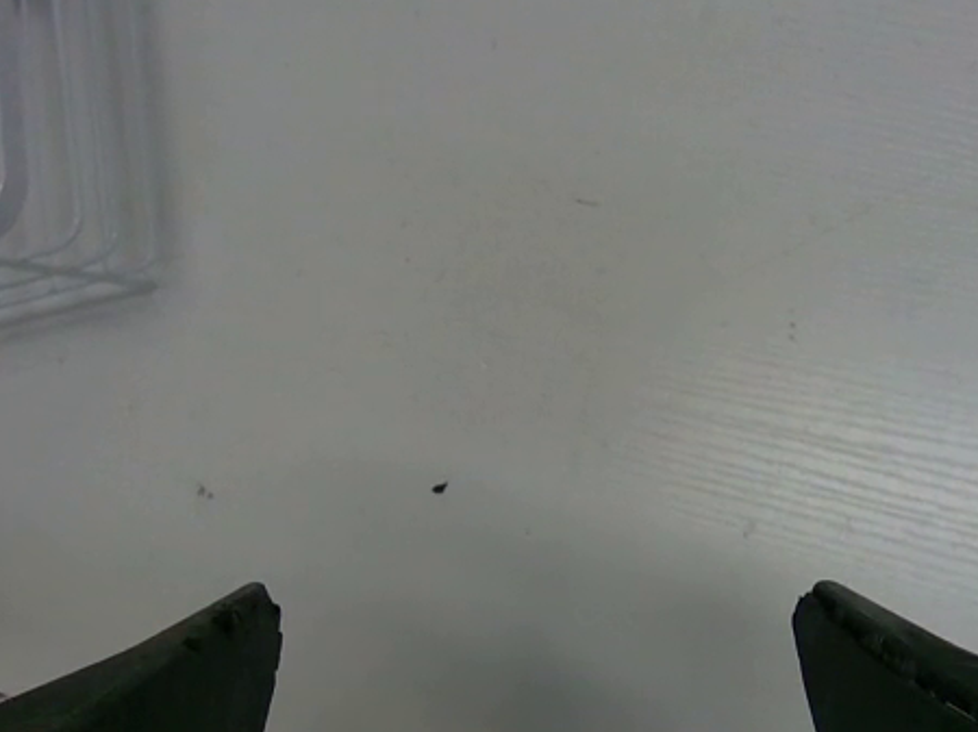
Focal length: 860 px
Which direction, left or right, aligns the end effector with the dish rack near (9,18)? left
